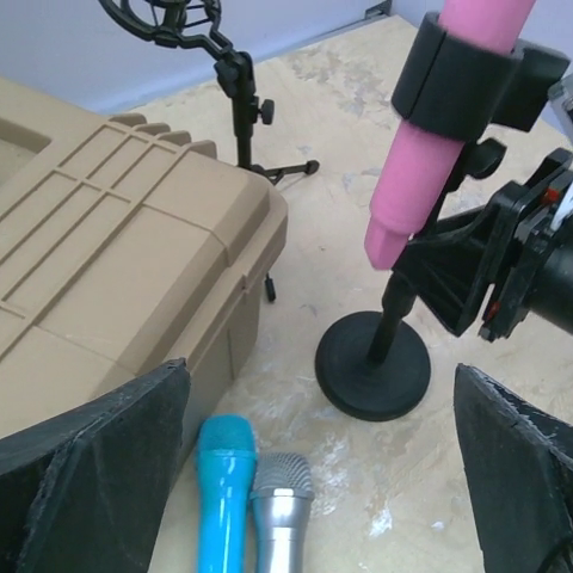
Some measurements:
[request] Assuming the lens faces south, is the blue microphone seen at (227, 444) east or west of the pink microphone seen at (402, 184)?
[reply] east
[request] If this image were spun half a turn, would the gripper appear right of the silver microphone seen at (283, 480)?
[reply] no
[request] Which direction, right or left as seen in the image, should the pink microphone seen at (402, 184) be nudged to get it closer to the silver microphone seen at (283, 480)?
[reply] left
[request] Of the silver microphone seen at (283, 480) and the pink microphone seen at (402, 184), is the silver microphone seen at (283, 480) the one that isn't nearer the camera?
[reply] yes
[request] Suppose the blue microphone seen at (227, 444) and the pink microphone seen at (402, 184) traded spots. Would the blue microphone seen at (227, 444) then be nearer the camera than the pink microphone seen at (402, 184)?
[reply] yes
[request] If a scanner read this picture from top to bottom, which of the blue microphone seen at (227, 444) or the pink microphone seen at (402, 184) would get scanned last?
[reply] the blue microphone
